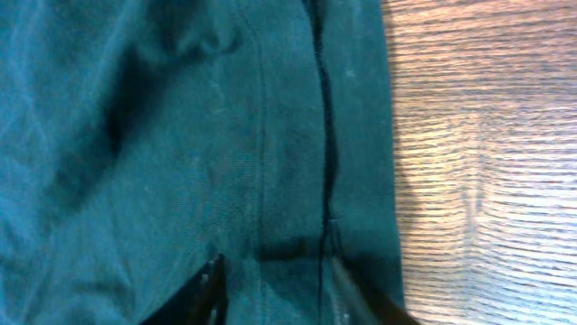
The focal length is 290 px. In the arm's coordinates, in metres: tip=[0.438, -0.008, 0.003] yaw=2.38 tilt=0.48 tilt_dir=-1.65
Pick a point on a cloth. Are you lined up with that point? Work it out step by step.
Cloth: pixel (196, 132)
Spot straight below the gripper: (294, 257)
Offset right in the image ~ -0.041 m
Offset up in the image ~ 0.046 m
Image right, in the arm's axes = (cos(yaw), sin(yaw)) = (cos(2.38), sin(2.38)) = (-0.724, 0.690)
Image up, in the arm's axes = (-sin(yaw), cos(yaw)) = (-0.690, -0.724)
Move = offset right * image right + offset up * image up = -0.041 * (-0.724, 0.690) + 0.046 * (-0.690, -0.724) = (-0.002, -0.062) m
New position = tip + move = (0.438, -0.008) + (-0.002, -0.062) = (0.436, -0.070) m
Length of the move = sqrt((-0.002)**2 + (-0.062)**2) = 0.062 m
Lined up (within 0.02 m)? 0.062 >= 0.02, so no
